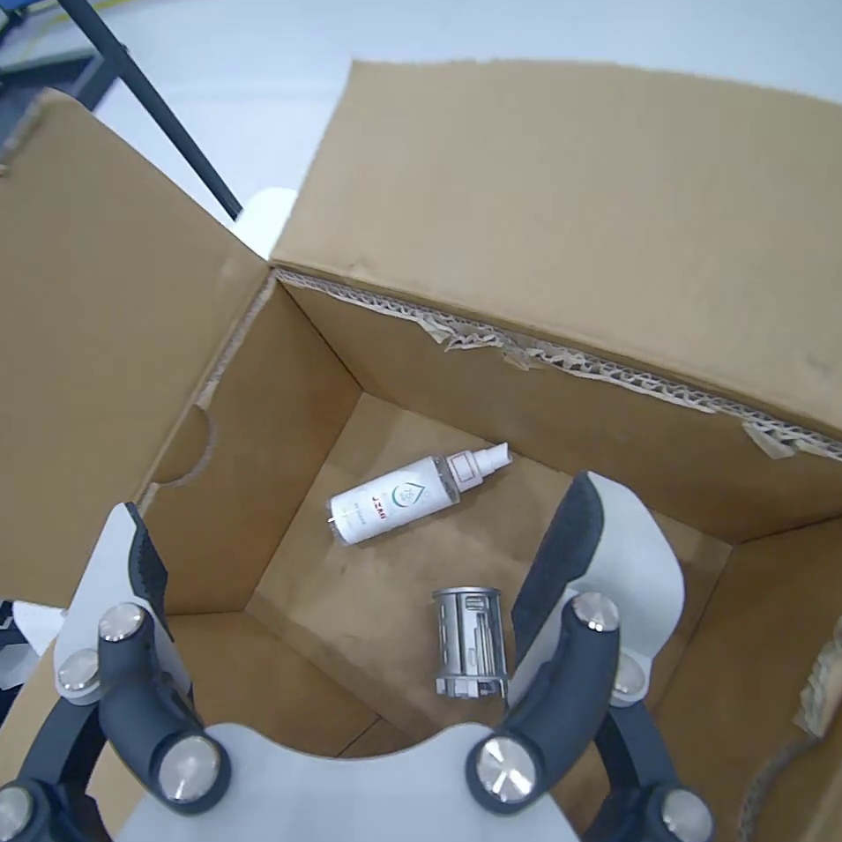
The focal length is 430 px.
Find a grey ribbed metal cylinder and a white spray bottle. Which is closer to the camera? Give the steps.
Grey ribbed metal cylinder: at (472, 644), depth: about 25.5 cm
White spray bottle: at (420, 495), depth: about 30.1 cm
Comparison: 25.5 < 30.1
Answer: grey ribbed metal cylinder
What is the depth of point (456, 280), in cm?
19.3
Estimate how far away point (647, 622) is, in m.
0.076
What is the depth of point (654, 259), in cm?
16.2
